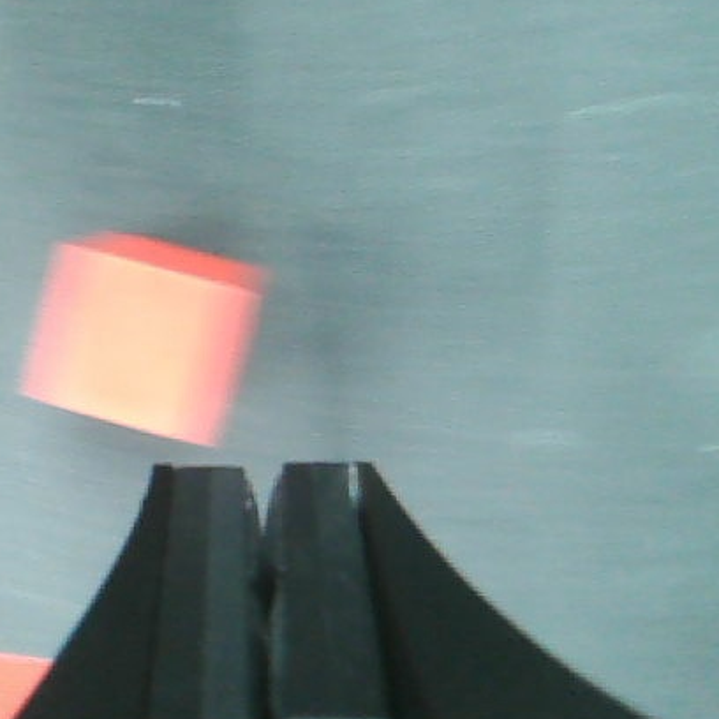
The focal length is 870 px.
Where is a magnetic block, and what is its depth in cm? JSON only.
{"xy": [145, 318], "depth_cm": 18.0}
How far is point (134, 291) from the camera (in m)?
0.18
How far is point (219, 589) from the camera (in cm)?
8.6
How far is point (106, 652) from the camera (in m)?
0.08
